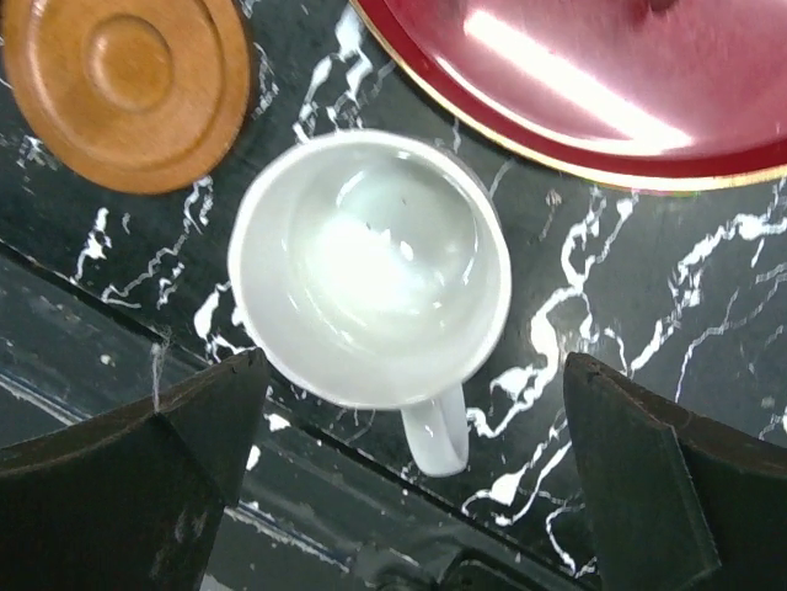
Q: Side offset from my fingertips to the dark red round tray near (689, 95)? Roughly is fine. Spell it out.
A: Right eleven centimetres
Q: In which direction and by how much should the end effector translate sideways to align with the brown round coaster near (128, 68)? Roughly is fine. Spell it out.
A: Left thirteen centimetres
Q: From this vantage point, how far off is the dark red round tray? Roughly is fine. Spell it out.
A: Twenty-two centimetres
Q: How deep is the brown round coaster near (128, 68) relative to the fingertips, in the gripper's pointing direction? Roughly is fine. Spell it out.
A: Fifteen centimetres
